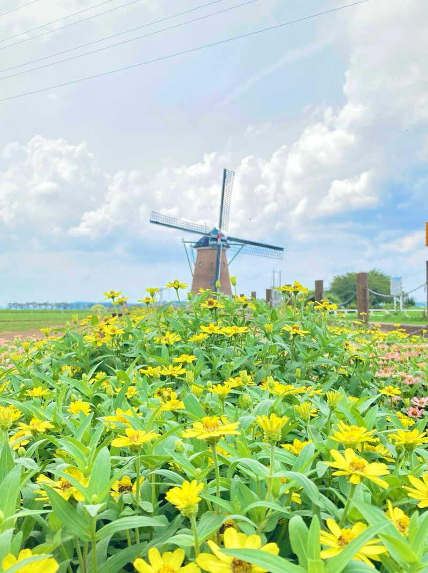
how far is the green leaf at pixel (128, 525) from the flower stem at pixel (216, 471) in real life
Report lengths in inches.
About 2.8 inches
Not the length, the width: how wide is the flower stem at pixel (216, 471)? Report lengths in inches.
About 0.1 inches
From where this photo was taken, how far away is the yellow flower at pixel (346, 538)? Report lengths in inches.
About 14.7 inches
